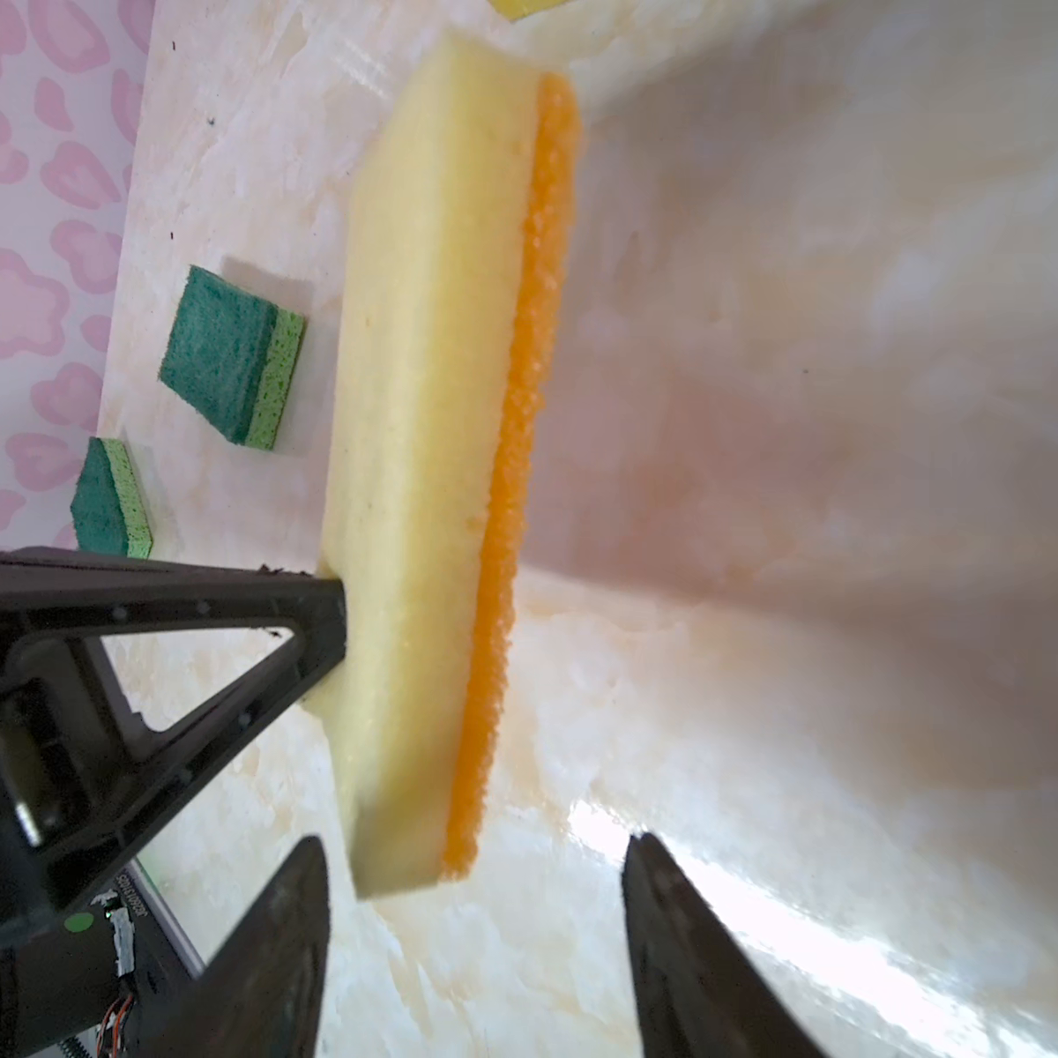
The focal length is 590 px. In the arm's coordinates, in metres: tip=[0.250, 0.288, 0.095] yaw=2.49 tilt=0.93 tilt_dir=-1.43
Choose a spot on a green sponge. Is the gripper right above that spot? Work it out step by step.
Green sponge: at (234, 343)
Spot straight below the gripper: (691, 767)
Error right in the picture ≈ -0.225 m
Error up in the picture ≈ 0.169 m
Picture right, in the arm's axes = (cos(yaw), sin(yaw)) = (cos(2.49), sin(2.49)) = (-0.795, 0.606)
Picture up, in the arm's axes = (-sin(yaw), cos(yaw)) = (-0.606, -0.795)
Move = error right × picture right + error up × picture up = -0.225 × (-0.795, 0.606) + 0.169 × (-0.606, -0.795) = (0.076, -0.271) m
Goal = tip + move = (0.250, 0.288) + (0.076, -0.271) = (0.326, 0.017) m
Length of the move = √(0.076² + (-0.271)²) = 0.281 m
Lined up (within 0.02 m)? 0.281 ≥ 0.02, so no
